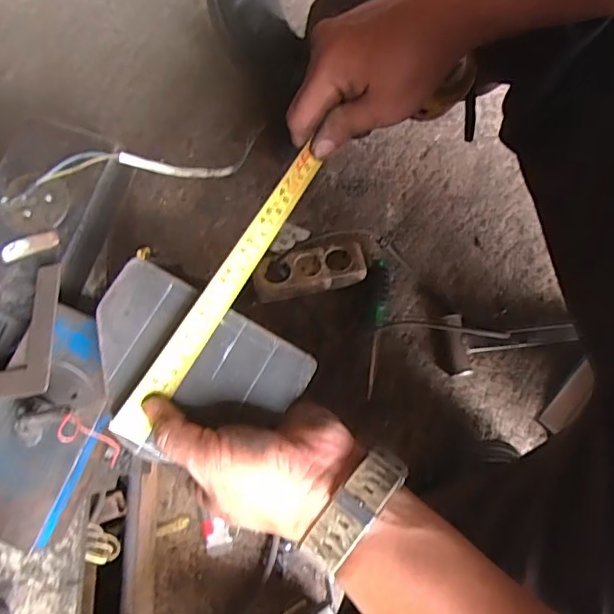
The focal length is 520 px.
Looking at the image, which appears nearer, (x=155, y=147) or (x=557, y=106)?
(x=557, y=106)

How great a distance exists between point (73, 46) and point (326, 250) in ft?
1.841

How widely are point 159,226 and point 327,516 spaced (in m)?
0.607

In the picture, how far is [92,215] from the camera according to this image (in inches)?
16.97

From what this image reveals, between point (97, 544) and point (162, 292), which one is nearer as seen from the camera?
point (162, 292)

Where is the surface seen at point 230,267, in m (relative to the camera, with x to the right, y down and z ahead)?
(-0.051, -0.026, 0.349)

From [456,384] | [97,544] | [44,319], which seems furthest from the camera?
[456,384]

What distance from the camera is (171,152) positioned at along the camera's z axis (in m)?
0.824

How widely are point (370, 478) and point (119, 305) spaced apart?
19.2cm

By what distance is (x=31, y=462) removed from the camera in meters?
0.366

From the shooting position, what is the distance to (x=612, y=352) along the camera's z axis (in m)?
0.401

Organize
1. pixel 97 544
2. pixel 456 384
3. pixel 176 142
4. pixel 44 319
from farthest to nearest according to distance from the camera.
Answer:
pixel 176 142 → pixel 456 384 → pixel 97 544 → pixel 44 319

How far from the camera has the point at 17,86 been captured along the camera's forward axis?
0.826 m

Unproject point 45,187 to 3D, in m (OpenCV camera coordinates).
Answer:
(-0.218, -0.100, 0.433)

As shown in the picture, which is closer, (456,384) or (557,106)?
(557,106)

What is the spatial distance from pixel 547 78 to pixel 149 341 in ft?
1.136

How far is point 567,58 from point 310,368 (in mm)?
286

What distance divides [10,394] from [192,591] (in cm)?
41.5

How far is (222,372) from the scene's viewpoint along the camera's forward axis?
339 mm

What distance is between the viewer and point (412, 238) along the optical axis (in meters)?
0.785

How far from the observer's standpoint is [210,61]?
2.830 feet

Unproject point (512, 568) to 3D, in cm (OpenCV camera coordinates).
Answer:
(13.6, 17.3, 34.3)

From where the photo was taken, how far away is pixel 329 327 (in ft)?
2.477
